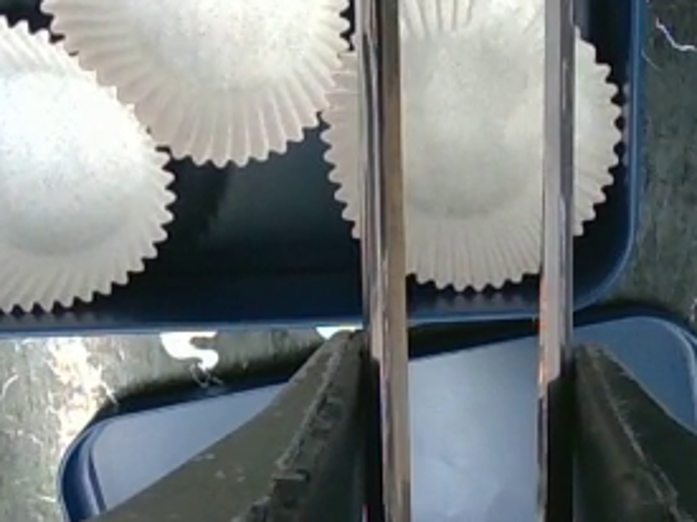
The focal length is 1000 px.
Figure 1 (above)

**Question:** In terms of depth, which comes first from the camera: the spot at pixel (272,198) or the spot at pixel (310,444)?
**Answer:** The spot at pixel (310,444)

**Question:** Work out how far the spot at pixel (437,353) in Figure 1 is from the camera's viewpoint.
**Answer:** 28.2 cm

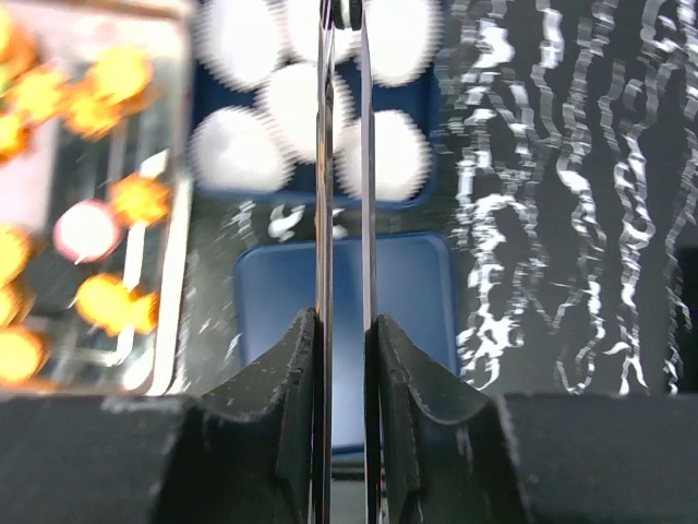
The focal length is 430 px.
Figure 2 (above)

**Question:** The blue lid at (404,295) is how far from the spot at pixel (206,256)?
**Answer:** 17.3 cm

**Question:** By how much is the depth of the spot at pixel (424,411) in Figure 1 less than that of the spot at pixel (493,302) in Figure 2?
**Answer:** 9.5 cm

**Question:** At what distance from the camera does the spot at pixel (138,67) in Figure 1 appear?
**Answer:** 23.6 cm

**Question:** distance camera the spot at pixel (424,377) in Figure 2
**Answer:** 8.8 cm

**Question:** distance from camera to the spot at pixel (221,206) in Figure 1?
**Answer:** 27.4 cm

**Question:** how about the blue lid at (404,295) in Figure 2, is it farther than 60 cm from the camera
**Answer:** No

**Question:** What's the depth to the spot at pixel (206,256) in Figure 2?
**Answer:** 36.2 cm

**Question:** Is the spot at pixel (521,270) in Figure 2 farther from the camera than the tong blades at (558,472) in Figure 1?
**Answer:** Yes

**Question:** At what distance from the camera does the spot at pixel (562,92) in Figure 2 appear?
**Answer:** 38.1 cm

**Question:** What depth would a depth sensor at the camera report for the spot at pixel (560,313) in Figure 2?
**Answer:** 38.6 cm

